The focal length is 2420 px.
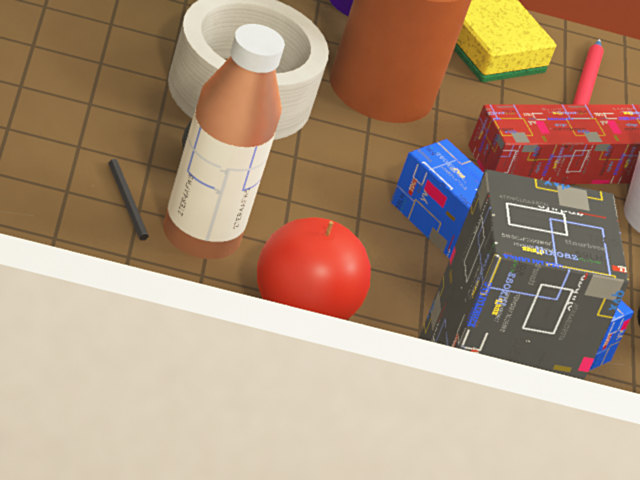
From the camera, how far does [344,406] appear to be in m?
1.12

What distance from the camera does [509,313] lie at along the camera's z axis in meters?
1.29

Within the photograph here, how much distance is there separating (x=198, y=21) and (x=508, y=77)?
0.25 m

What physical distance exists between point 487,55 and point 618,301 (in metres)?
0.47

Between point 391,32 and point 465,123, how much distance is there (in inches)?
4.11

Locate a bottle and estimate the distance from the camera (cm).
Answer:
(227,148), 145.4 cm

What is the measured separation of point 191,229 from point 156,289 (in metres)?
0.40

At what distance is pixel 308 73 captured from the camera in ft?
5.26

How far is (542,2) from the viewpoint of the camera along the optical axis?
3322mm

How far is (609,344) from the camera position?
4.981 feet

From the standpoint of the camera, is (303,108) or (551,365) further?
(303,108)

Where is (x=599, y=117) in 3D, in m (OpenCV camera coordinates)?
(0.193, -0.085, 1.670)

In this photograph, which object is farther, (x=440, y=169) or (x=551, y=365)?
(x=440, y=169)

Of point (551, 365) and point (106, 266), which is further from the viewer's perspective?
point (551, 365)

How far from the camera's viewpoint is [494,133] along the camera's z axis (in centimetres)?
163.3

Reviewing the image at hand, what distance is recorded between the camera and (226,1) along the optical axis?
1641 millimetres

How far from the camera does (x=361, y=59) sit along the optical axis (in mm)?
1645

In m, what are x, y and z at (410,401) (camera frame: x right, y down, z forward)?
(0.042, 0.075, 1.118)
